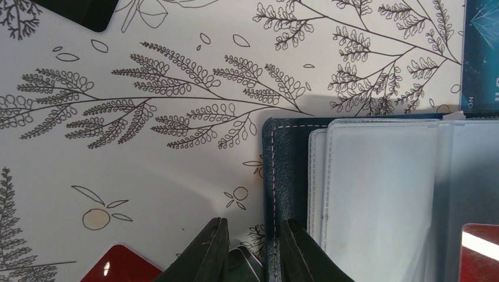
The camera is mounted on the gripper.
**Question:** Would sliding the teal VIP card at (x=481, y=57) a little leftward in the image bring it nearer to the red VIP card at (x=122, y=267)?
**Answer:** yes

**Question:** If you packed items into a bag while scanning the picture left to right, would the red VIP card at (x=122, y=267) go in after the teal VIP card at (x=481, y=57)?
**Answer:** no

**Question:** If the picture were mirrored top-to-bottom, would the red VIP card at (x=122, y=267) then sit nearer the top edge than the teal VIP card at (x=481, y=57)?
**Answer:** yes

